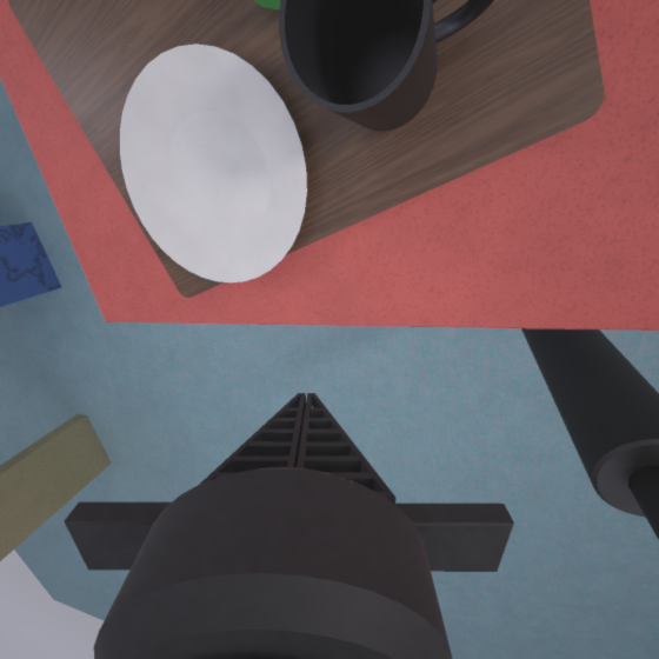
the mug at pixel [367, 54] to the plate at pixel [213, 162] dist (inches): 6
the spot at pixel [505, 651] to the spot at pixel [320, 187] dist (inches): 102
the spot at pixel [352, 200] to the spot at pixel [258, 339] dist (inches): 47
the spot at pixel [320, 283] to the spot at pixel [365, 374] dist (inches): 41
